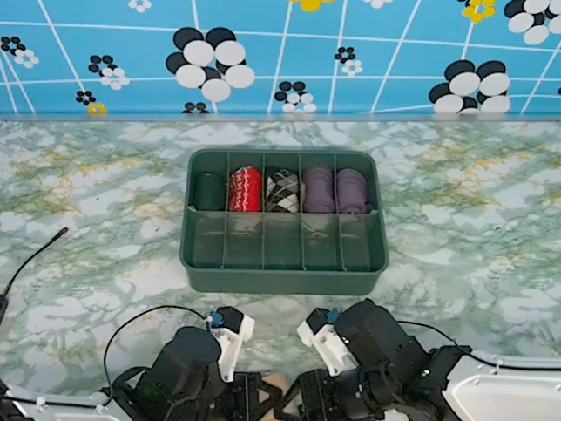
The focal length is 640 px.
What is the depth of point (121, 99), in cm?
122.4
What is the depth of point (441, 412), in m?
0.657
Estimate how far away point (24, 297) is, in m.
0.991
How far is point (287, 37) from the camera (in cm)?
113.7
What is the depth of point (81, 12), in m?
1.089
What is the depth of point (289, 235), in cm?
104.5
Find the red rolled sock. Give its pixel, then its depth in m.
(246, 183), 1.048 m
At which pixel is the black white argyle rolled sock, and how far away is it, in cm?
(281, 185), 104.4 cm
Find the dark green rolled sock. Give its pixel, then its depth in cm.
(210, 188), 105.0 cm
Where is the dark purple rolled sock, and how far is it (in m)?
(351, 183), 1.046 m
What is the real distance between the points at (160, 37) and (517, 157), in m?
0.680
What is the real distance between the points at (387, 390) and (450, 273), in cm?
37.6
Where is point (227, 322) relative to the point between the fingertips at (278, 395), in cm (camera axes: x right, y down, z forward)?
-6.7, -10.8, -4.4
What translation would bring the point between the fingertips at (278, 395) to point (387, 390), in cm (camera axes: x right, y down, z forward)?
10.8, -6.3, -17.1
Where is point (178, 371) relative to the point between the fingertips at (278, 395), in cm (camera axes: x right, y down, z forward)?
-11.7, -8.6, -17.9
